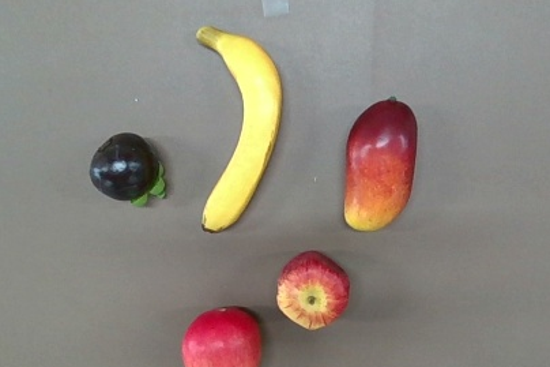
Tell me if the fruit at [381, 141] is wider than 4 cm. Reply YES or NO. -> YES.
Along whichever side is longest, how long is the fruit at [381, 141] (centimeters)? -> 11.4
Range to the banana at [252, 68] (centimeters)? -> 46.9
